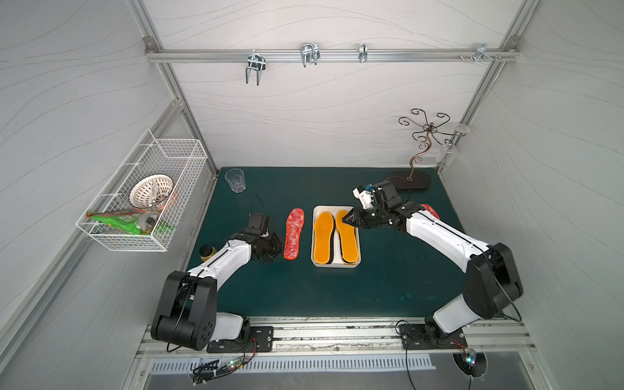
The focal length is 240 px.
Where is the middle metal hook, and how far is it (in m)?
(310, 53), 0.786 m
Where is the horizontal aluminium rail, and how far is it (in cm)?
(513, 51), 79.7 cm
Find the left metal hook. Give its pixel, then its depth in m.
(256, 61), 0.803 m
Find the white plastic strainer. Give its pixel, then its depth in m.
(149, 191), 0.681 m
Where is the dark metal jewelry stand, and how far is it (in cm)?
(409, 180), 118.1 cm
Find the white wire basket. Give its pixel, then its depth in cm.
(142, 205), 65.8 cm
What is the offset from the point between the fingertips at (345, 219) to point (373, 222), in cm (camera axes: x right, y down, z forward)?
7.5, -0.4, -10.9
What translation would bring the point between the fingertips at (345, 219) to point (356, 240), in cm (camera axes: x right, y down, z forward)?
5.4, 9.2, 8.8
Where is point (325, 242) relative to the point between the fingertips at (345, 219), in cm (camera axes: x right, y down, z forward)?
-6.9, 10.1, 9.4
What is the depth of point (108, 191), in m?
0.63
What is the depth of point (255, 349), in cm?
72.9
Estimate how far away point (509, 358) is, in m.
0.72
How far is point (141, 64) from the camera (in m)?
0.78
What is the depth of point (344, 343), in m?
0.74
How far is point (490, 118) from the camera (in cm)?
93.2
